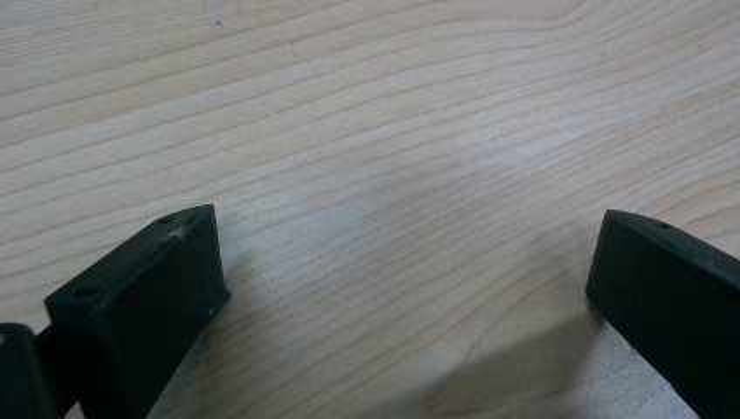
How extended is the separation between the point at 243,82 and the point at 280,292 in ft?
0.25

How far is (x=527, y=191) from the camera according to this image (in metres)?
0.12

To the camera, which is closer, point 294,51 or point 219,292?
point 219,292

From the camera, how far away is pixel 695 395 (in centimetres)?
6.7

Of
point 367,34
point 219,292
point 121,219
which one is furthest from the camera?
point 367,34

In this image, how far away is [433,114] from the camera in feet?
0.44

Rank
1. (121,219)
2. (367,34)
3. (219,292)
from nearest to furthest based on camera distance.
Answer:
(219,292) < (121,219) < (367,34)

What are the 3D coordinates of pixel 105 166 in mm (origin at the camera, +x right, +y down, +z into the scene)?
(-87, -14, 123)

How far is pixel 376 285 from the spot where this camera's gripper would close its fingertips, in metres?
0.02

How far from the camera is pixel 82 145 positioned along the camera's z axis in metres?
0.12

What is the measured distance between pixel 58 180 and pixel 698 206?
207 millimetres

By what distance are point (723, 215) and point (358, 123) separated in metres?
0.12

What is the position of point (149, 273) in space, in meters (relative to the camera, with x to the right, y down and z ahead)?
(-0.038, 0.011, 0.066)

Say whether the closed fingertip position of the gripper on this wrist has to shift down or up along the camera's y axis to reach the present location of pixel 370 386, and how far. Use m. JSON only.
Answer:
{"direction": "down", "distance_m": 0.040}

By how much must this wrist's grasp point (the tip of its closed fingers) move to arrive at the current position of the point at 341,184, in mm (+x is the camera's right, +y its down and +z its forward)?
(-19, -16, 9)

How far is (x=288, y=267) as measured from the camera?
0.369ft

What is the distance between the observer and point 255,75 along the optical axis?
0.452 feet

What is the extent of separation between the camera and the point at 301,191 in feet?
0.40

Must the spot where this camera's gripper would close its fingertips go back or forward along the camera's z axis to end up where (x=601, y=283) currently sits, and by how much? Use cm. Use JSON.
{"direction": "back", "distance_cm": 2.5}

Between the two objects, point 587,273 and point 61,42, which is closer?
point 587,273

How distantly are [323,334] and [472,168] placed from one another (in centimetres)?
7.0

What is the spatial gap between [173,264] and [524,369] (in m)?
0.09

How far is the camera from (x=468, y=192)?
12.2 cm

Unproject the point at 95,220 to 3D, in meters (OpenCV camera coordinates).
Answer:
(-0.085, 0.003, 0.116)

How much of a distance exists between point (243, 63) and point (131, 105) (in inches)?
1.63

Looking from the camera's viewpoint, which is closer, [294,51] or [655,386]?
[655,386]

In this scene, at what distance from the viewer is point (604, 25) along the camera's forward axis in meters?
0.15
